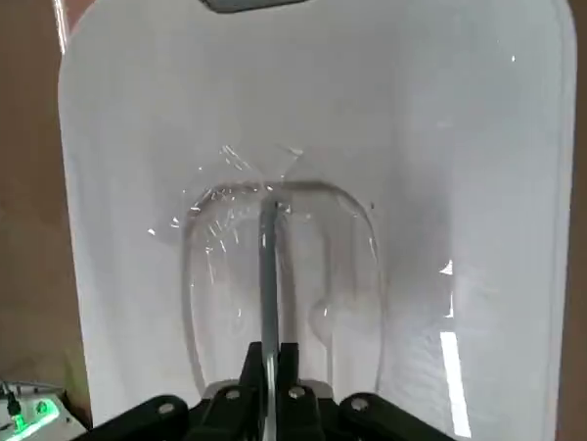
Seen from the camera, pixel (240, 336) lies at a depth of 20 cm.
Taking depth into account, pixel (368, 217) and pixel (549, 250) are 8 cm apart.
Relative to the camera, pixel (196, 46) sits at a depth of 19 cm.
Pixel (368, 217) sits 18 cm from the camera.
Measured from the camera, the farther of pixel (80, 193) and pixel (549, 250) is pixel (80, 193).
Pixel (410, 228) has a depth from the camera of 18 cm.
